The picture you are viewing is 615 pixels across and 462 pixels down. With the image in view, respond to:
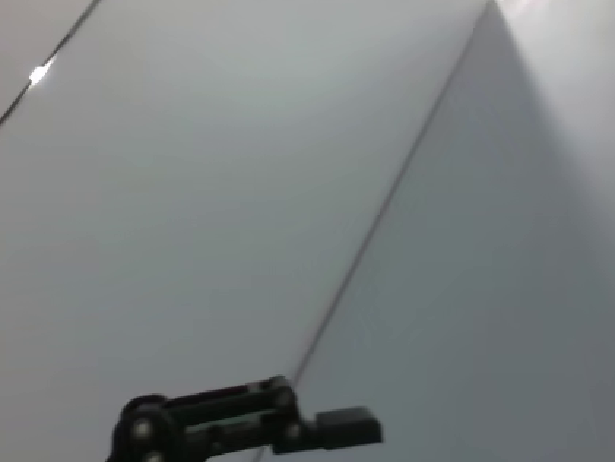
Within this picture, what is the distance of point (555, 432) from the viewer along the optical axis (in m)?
0.64

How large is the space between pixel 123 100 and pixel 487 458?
0.45 meters

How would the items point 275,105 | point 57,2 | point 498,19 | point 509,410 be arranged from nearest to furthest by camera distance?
point 509,410, point 57,2, point 275,105, point 498,19

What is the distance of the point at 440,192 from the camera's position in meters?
0.94

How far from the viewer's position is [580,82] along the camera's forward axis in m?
0.88

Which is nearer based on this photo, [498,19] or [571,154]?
[571,154]

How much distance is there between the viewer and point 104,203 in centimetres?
80.9

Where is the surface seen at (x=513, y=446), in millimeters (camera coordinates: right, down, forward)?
(153, 160, 661)

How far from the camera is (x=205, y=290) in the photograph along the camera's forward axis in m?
0.86

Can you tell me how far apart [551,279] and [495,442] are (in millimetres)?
148

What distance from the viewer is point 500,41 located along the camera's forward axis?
3.411 ft

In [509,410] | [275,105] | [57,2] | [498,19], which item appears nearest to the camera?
[509,410]

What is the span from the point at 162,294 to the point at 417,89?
1.300 feet

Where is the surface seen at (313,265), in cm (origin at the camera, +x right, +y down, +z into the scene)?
(0.6, 3.6, 93.4)

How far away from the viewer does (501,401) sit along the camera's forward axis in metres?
0.70

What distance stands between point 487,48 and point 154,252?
0.48m

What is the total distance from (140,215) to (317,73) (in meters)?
0.26

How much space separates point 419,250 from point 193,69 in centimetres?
29.0

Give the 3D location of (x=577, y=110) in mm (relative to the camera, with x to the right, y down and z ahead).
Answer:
(258, -115, 852)

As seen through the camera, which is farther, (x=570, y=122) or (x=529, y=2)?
(x=529, y=2)

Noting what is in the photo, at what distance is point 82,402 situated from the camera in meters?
0.78

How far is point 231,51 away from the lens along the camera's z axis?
89.3 centimetres

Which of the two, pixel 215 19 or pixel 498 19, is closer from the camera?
pixel 215 19
